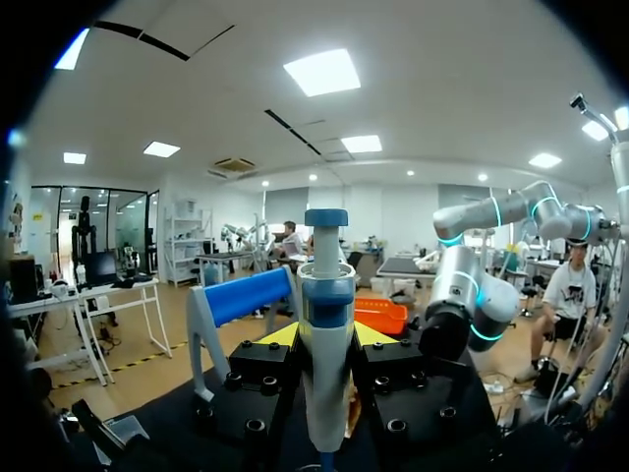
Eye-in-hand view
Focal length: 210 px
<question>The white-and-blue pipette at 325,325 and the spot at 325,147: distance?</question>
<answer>It's about 3.75 metres.</answer>
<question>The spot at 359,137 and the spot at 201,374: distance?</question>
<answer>It's about 3.37 metres.</answer>
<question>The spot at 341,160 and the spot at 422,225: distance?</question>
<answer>It's about 2.73 metres.</answer>
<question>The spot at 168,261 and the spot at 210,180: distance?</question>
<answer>It's about 2.36 metres.</answer>
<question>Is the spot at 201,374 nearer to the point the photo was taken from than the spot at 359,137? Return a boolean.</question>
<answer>True</answer>
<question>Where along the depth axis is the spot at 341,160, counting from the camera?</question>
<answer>The camera is 4.07 metres from the spot at 341,160.</answer>
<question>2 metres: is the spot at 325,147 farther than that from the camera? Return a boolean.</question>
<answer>True</answer>
